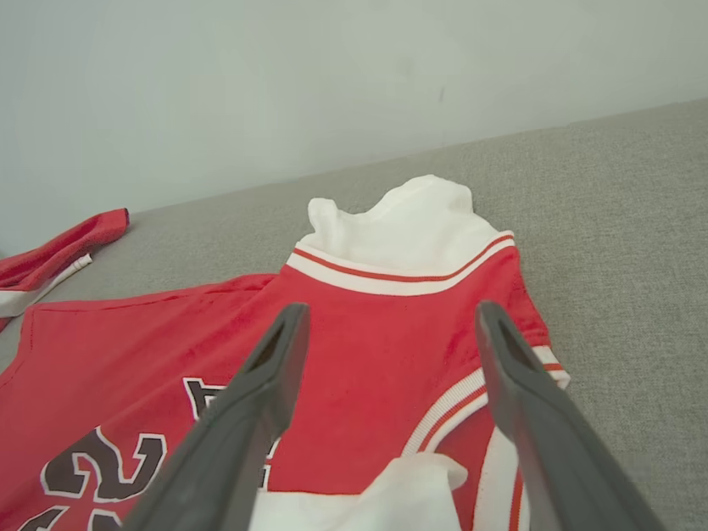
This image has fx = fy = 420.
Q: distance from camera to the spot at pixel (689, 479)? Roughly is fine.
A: 0.14m.
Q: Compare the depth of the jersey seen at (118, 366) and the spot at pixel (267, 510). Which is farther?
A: The jersey seen at (118, 366).
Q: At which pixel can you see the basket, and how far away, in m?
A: No basket visible.
